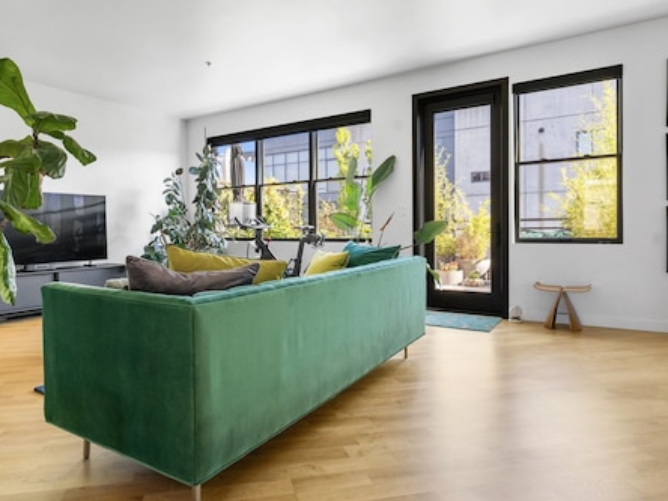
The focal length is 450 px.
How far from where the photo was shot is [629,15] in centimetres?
384

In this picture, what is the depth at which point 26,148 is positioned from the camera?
135 cm

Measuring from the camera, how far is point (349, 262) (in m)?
2.80

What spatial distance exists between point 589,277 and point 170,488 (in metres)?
3.98

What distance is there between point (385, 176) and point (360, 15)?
1.94 metres

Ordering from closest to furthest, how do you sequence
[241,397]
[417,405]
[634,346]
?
[241,397]
[417,405]
[634,346]

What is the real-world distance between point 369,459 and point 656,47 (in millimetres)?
4158

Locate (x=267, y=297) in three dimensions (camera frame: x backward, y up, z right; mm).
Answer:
(-1661, -173, -254)

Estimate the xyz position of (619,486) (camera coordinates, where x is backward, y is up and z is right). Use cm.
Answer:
(-172, -84, 101)

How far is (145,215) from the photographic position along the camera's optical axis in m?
6.11

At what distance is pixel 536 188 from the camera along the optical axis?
4488mm

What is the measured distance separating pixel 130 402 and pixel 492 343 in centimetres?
294

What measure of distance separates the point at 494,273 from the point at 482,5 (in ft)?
8.22

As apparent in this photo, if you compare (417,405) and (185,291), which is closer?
(185,291)

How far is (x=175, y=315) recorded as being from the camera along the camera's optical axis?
1.37m

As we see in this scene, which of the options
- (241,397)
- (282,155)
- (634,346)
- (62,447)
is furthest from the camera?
(282,155)

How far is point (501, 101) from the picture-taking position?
4.56 metres

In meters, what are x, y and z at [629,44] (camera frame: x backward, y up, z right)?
(-4.03, 1.77, 2.52)

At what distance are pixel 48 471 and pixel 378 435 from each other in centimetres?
137

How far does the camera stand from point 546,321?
166 inches

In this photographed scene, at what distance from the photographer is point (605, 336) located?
3929mm

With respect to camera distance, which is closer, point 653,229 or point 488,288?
point 653,229

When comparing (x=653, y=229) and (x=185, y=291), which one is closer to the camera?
(x=185, y=291)
